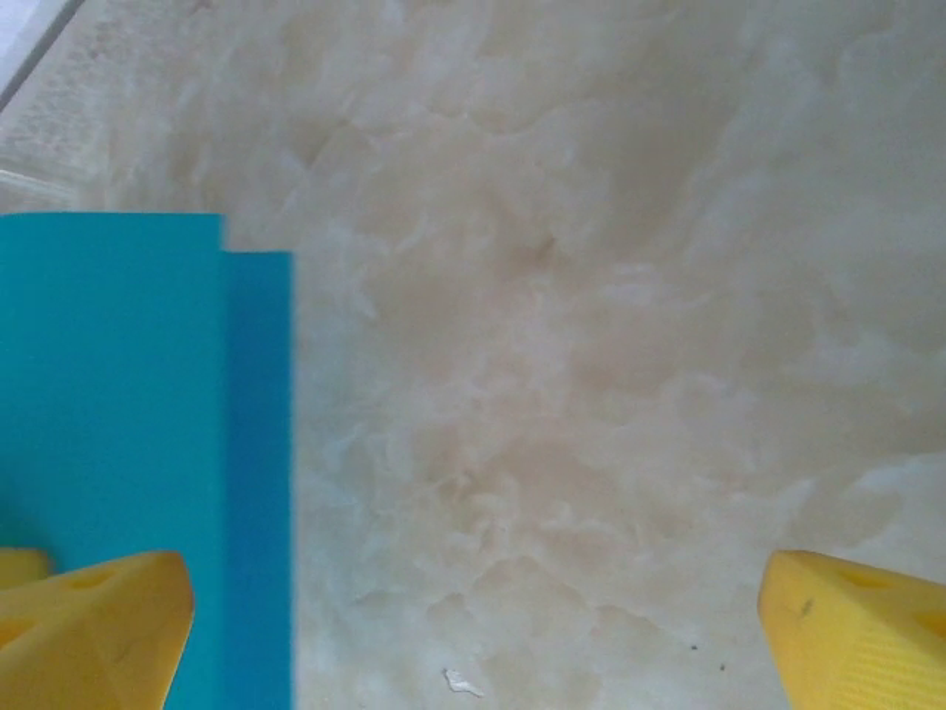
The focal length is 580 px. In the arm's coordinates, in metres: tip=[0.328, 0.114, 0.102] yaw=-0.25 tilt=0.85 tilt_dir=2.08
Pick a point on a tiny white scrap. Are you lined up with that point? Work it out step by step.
Tiny white scrap: pixel (463, 681)
Going straight down, the gripper lands at: (674, 516)
Offset right in the image ≈ -0.077 m
Offset up in the image ≈ -0.064 m
Image right, in the arm's axes = (cos(yaw), sin(yaw)) = (cos(-0.25), sin(-0.25)) = (0.969, -0.247)
Image up, in the arm's axes = (-sin(yaw), cos(yaw)) = (0.247, 0.969)
Move = offset right × image right + offset up × image up = -0.077 × (0.969, -0.247) + (-0.064) × (0.247, 0.969) = (-0.090, -0.043) m
Target = tip + move = (0.328, 0.114) + (-0.090, -0.043) = (0.238, 0.071) m
Distance to move = √((-0.090)² + (-0.043)²) = 0.100 m
Lined up (within 0.02 m)? 0.100 ≥ 0.02, so no
